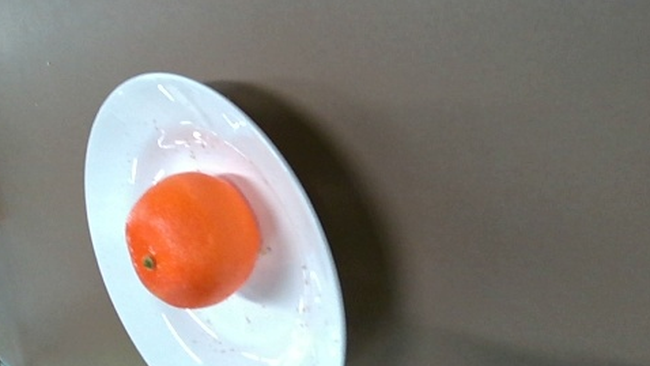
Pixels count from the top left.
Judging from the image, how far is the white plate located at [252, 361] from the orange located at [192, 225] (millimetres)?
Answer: 109
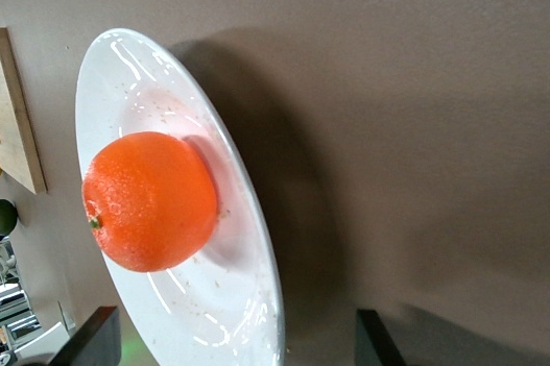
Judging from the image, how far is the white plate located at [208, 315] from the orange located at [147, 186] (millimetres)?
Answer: 111
